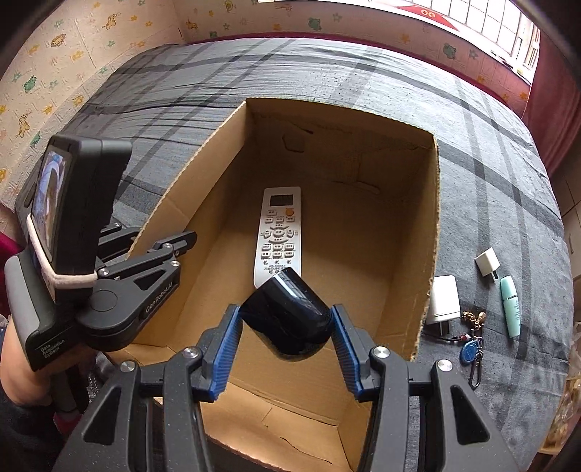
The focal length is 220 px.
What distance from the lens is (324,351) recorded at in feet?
0.680

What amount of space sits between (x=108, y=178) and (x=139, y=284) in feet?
0.242

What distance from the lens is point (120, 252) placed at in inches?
6.03

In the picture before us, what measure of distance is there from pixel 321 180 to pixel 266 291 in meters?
0.226

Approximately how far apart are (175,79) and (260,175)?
64.8cm

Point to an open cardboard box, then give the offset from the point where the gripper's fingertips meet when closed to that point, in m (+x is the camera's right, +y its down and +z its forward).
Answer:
(430, 225), offset (0.109, -0.057, 0.017)

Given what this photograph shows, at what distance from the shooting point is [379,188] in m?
0.265

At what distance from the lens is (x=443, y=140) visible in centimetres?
31.6

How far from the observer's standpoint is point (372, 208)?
0.873ft

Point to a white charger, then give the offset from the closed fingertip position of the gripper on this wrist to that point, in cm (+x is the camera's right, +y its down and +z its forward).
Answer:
(442, 300), offset (16.8, 1.5, 6.6)

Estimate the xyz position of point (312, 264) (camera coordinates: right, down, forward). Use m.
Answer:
(0.029, 0.013, 0.246)

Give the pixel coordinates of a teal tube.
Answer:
(510, 307)

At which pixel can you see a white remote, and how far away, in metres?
(278, 236), 0.240 metres

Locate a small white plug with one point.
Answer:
(487,262)

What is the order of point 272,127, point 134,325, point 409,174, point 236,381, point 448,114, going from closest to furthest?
1. point 134,325
2. point 236,381
3. point 409,174
4. point 272,127
5. point 448,114

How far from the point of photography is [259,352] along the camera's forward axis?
0.700ft

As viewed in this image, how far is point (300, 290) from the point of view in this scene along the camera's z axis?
108 mm

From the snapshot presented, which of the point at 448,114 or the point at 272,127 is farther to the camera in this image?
the point at 448,114

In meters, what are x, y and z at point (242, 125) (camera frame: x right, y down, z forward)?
(-0.050, -0.145, 0.225)

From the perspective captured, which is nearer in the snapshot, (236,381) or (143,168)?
(236,381)

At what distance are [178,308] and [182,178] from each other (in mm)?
146

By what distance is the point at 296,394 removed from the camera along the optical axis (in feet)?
0.630
